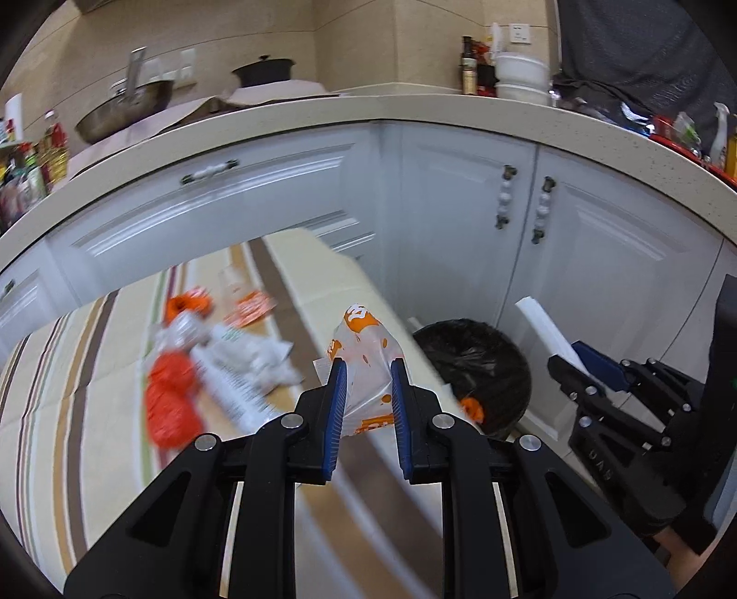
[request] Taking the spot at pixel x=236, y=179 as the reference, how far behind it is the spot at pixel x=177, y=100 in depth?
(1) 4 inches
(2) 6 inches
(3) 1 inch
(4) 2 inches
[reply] 2
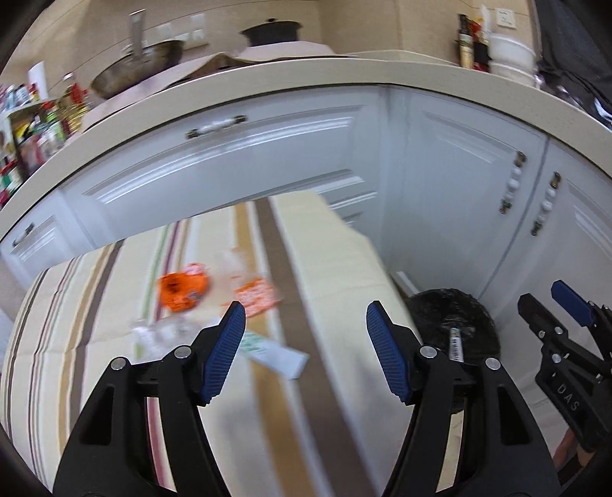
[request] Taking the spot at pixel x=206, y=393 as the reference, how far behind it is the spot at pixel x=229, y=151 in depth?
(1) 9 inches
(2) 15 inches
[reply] 2
